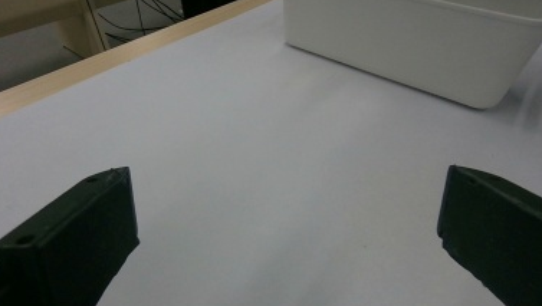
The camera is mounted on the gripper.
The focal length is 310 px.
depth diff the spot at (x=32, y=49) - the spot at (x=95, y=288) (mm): 1777
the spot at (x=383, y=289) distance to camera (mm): 192
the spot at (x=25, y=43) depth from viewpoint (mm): 1891
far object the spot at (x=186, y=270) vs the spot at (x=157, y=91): spot at (x=157, y=91)
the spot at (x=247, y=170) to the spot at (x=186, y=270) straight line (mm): 96
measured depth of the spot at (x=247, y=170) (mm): 262
